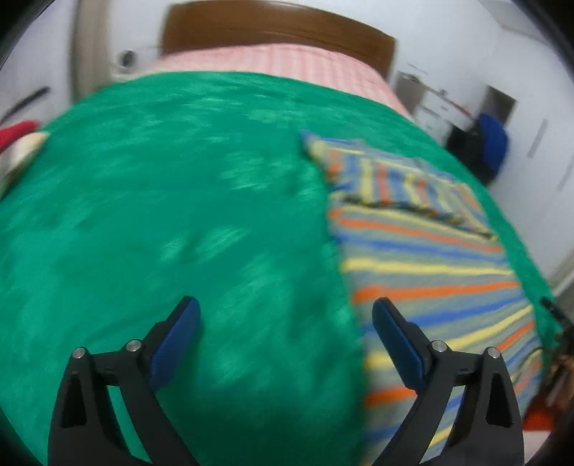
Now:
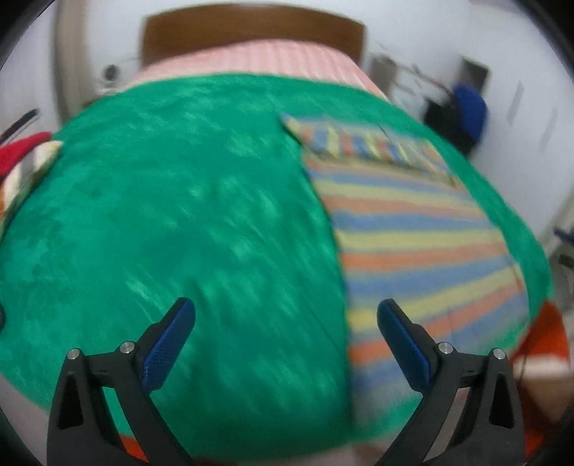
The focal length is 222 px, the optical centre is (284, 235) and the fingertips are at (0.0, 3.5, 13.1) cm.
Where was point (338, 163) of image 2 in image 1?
[370, 209]
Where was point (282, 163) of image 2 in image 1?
[299, 208]
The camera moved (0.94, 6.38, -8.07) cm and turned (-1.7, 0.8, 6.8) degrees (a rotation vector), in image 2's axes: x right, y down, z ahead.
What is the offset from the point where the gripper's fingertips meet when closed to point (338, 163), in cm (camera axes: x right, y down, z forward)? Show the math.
Match in image 1: (370, 209)
Lens distortion: too large to triangulate
Estimated depth: about 30.0 cm
Right of the camera: about 7.7 cm
Down from the camera: about -10.4 cm
From the fingertips = (right, down, depth) - fingertips = (7.7, -10.4, 30.0) - (0.0, 3.5, 13.1) = (7.7, -13.9, 16.9) cm
If I closed now, would that point be between the fingertips? no
